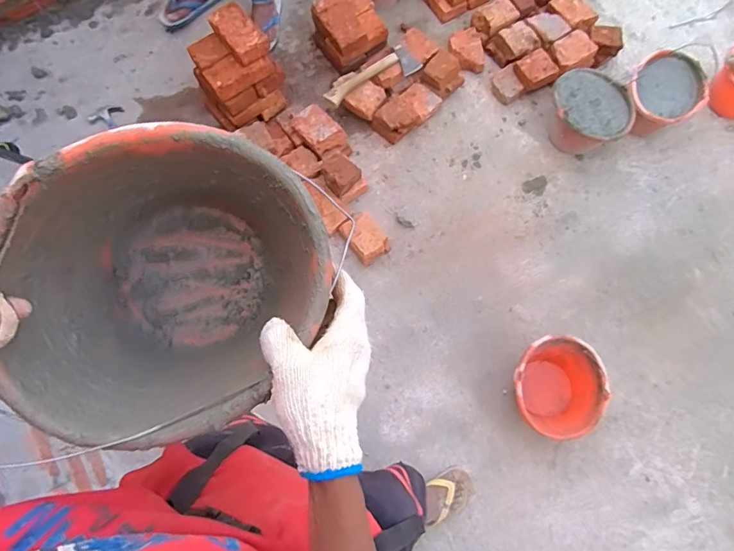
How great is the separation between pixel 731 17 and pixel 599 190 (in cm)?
71.6

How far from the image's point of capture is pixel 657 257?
1320 millimetres

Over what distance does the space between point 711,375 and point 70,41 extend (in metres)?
2.319

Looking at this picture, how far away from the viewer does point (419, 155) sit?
57.25 inches

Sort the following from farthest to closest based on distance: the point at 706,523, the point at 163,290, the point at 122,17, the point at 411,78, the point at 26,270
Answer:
the point at 122,17 → the point at 411,78 → the point at 706,523 → the point at 163,290 → the point at 26,270

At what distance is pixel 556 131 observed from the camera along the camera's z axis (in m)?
1.414

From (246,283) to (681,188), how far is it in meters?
1.420

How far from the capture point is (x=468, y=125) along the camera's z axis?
147.1cm

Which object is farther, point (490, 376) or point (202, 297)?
point (490, 376)

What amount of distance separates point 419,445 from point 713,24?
1.606m

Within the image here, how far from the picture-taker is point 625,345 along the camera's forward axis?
1286 millimetres

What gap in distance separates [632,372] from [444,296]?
561 millimetres

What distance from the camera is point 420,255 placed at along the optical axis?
1381 mm

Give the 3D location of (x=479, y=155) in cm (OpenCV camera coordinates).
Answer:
(35.9, -38.2, 144.4)

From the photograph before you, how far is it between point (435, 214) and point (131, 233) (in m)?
1.052

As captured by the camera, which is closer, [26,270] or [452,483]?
[26,270]

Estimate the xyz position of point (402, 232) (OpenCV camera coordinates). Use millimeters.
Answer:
(110, -132, 1399)

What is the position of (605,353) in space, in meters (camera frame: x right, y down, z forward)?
(0.681, 0.222, 1.289)

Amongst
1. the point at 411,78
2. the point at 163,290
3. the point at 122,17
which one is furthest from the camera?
the point at 122,17

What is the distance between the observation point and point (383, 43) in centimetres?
147.6

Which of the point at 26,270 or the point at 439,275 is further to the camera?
the point at 439,275

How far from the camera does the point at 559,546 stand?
1.154m

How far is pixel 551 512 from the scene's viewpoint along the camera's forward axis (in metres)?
1.174
